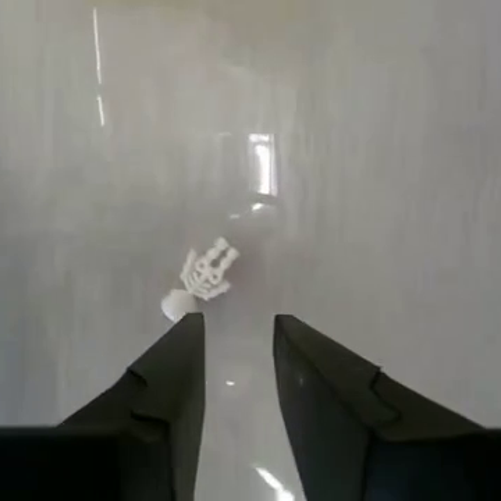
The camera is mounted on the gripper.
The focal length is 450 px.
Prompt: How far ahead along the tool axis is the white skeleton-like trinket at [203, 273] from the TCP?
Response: The white skeleton-like trinket at [203, 273] is 2.5 in ahead.

